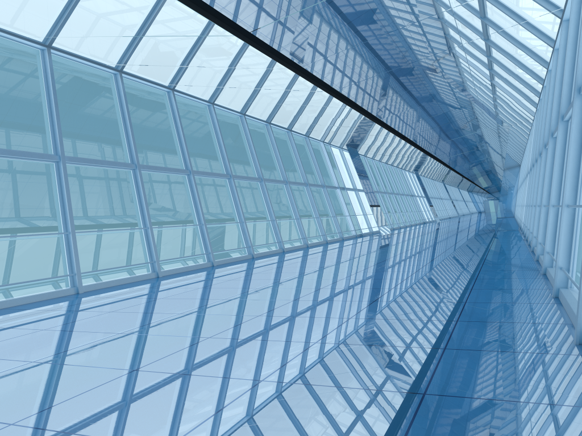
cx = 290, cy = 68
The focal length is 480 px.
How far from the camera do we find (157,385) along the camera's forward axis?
10.1 feet

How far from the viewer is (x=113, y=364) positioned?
3.60m

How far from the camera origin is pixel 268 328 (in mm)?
4474

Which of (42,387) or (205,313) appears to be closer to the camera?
(42,387)

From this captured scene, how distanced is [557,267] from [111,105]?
48984mm

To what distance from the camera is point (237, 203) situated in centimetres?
1363

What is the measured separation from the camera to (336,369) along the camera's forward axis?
3.18 meters

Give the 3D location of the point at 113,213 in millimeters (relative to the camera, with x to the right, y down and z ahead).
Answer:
(-16561, 13584, 44868)

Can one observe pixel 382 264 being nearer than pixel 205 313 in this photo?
No

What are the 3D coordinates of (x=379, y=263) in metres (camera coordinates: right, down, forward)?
(1.81, 3.99, 9.83)

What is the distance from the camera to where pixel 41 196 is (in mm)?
48528

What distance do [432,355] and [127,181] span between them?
150 feet

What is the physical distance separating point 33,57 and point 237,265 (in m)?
50.9

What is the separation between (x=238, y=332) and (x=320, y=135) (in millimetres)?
16362

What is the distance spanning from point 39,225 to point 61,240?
3191 millimetres

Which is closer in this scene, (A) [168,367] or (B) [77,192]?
(A) [168,367]

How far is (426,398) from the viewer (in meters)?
2.61

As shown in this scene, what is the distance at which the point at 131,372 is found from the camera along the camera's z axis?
3.38 metres

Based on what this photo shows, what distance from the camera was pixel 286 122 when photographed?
17.2m

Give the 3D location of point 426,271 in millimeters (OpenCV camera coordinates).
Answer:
(2284, 3423, 8110)

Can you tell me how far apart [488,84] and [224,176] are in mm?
7746

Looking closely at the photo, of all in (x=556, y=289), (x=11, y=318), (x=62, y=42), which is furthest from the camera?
(x=62, y=42)

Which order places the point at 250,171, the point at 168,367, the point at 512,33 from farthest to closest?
the point at 250,171
the point at 512,33
the point at 168,367
